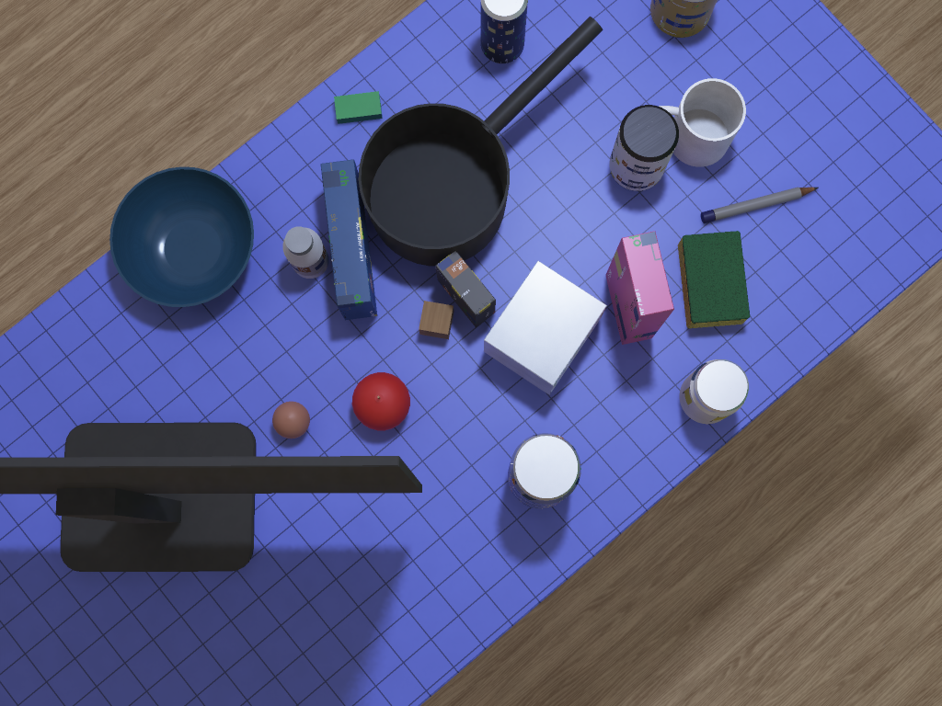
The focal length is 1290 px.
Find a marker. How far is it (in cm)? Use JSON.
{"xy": [755, 204], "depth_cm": 152.3}
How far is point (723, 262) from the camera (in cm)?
148.6
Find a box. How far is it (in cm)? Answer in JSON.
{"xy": [544, 327], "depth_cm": 143.2}
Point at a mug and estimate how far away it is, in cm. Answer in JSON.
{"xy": [707, 119], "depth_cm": 155.0}
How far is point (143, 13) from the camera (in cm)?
256.5
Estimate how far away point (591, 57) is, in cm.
156.8
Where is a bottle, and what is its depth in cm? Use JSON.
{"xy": [305, 252], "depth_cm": 143.6}
